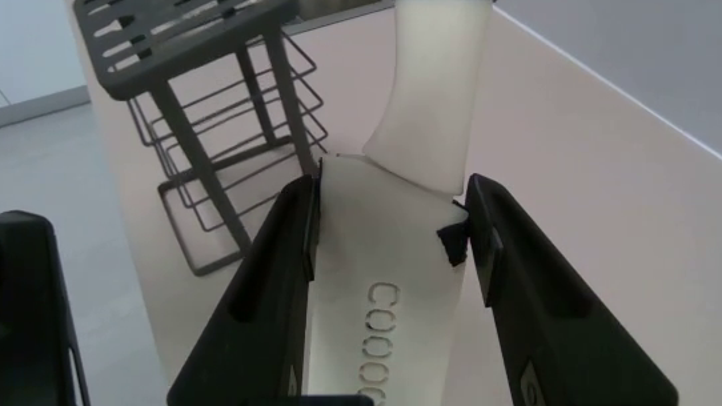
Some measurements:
Operator: distance from camera to the surface at (7, 349)? In cm, please. Leave out the unit.
Robot: 33.0
Operator: distance from camera to the surface at (192, 89)? In cm, please. Leave out the unit.
Robot: 48.0
Operator: distance from camera to the surface at (264, 108)? In cm, please. Leave out the unit.
Robot: 39.9
Operator: distance from camera to the surface at (51, 385)? In cm, please. Leave out the unit.
Robot: 31.3
